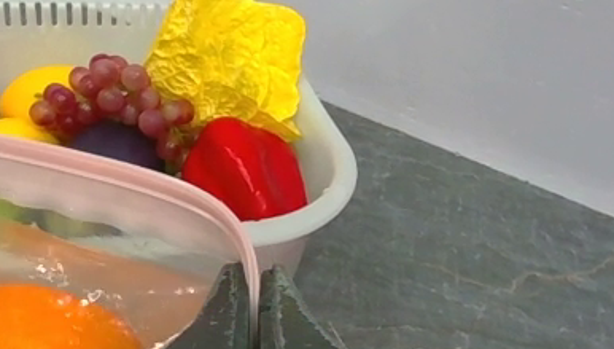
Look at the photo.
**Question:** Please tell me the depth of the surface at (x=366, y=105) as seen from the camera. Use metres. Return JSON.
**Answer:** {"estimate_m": 0.780}

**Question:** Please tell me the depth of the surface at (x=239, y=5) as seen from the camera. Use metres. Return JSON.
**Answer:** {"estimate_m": 0.530}

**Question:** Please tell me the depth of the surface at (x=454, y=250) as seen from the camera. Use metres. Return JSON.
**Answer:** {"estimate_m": 0.624}

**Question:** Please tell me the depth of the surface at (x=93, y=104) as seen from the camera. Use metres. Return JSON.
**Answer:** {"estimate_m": 0.466}

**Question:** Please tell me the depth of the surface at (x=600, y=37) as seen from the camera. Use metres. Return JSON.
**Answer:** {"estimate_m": 0.656}

